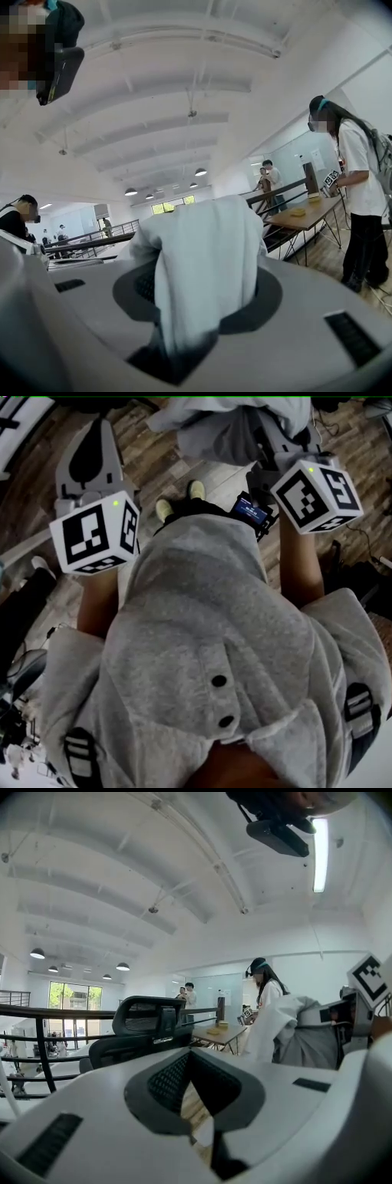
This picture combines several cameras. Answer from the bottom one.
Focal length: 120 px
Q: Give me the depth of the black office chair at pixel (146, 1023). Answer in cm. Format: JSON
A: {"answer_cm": 43.8}
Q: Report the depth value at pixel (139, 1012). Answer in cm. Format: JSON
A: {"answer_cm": 42.5}
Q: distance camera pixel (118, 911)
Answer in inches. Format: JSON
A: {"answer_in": 106.7}
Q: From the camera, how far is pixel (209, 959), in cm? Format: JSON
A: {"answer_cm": 319.3}
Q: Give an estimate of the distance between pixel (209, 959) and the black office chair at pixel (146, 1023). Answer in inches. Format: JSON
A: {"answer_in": 117.0}
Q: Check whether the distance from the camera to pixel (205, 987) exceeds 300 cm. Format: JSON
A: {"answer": true}
